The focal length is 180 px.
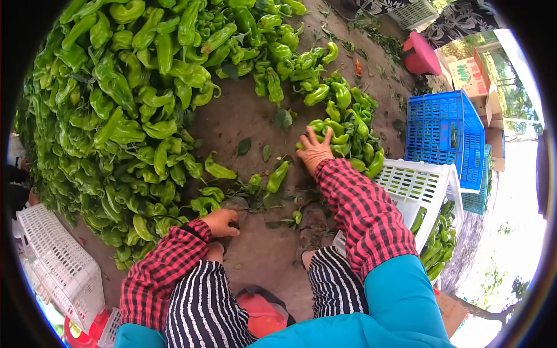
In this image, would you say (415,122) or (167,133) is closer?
(167,133)

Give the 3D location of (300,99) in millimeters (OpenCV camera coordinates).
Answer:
(73, -251, 555)

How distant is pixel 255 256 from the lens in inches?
22.67

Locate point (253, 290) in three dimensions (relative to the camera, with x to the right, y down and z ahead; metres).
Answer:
(-0.097, 0.445, 0.578)

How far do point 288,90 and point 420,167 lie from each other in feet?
1.577

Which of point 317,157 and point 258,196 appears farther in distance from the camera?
point 258,196

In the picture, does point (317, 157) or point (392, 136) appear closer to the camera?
point (317, 157)

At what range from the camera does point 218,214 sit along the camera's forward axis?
393mm

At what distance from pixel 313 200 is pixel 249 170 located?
228 mm

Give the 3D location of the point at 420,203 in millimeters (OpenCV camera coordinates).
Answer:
(394, 78, 373)

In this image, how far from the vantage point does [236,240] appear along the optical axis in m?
0.557

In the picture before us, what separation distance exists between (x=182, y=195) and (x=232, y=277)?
1.155 ft

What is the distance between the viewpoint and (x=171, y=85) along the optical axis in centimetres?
34.3

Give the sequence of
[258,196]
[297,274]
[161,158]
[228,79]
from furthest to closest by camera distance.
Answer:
[297,274], [258,196], [228,79], [161,158]

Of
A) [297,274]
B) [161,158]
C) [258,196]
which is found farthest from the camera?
[297,274]

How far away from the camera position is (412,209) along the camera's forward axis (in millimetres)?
387

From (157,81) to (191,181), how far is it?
31.6 centimetres

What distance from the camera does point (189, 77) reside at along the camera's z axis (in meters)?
0.308

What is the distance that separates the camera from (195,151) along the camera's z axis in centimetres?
49.9

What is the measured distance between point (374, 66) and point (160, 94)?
783 mm

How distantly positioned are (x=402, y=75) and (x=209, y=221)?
1.009 metres

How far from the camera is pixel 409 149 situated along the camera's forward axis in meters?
0.654

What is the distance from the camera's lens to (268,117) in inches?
20.33
